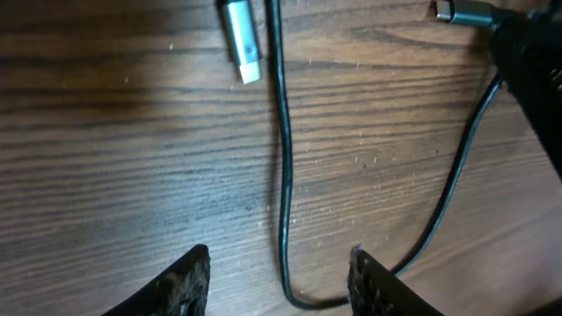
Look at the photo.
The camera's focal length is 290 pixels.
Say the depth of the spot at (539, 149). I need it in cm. 21.8 cm from the camera.
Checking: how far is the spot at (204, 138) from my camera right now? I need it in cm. Depth: 12.3 cm.
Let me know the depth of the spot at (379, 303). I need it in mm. Looks like 67 mm.
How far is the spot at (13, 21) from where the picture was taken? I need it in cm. The spot at (13, 21) sits about 8.6 cm away.
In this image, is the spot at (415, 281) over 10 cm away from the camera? yes
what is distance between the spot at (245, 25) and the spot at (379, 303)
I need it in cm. I get 9.6 cm.
